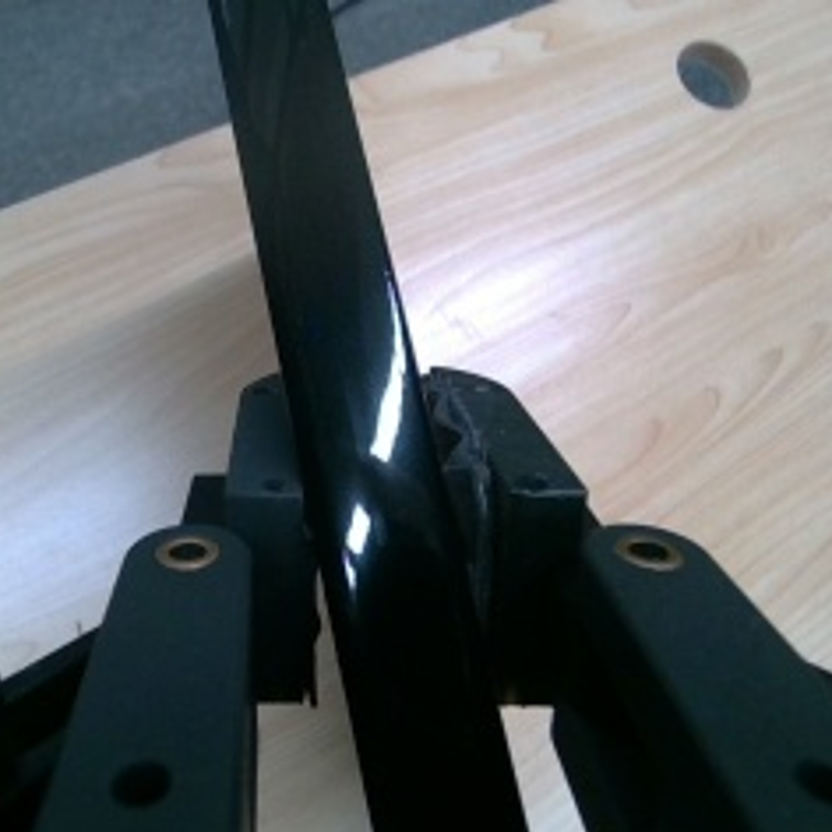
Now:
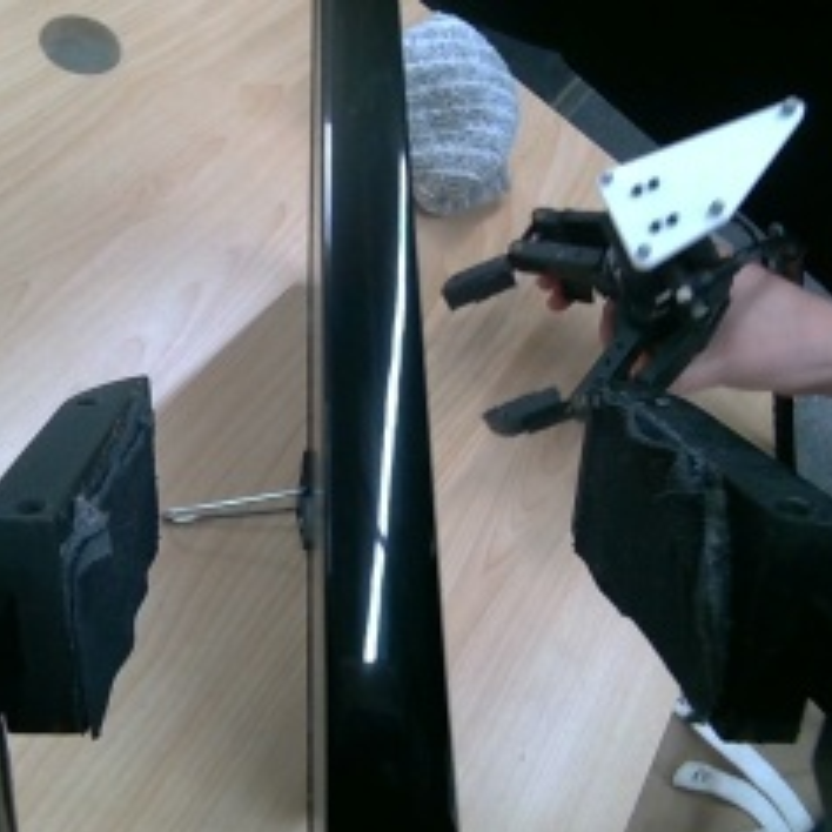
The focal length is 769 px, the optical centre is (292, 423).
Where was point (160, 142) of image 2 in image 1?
[771, 194]
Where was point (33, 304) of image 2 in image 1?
[630, 328]
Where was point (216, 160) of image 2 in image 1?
[821, 226]
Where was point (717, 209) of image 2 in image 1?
out of view
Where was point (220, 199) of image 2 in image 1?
[817, 268]
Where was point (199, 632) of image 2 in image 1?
hidden
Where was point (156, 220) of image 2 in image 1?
[754, 274]
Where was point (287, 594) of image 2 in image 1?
hidden
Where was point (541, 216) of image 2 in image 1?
out of view
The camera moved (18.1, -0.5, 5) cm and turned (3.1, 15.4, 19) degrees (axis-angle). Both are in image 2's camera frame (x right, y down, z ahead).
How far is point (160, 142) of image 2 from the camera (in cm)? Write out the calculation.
Same point in image 1: (771, 194)
Lens distortion: small
Corrected for the turn = (771, 194) rotated by (-3.1, -15.4, -19) degrees = (440, 165)
Parallax in x = 440 - 160 = 280 px
Pixels from centre = 440 - 292 = 148 px
Depth = (focal length * move right - pixels from centre * move ahead) / parallax = (769 * 18.1 - 148 * 5) / 280 = (13918.9 - 740) / 280 = 13178.9 / 280 = 47.1 cm
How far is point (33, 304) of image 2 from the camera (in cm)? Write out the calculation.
Same point in image 1: (630, 328)
Lens distortion: small
Corrected for the turn = (630, 328) rotated by (-3.1, -15.4, -19) degrees = (369, 310)
Parallax in x = 369 - 33 = 336 px
Pixels from centre = 369 - 292 = 77 px
Depth = (focal length * move right - pixels from centre * move ahead) / parallax = (769 * 18.1 - 77 * 5) / 336 = (13918.9 - 385) / 336 = 13533.9 / 336 = 40.3 cm
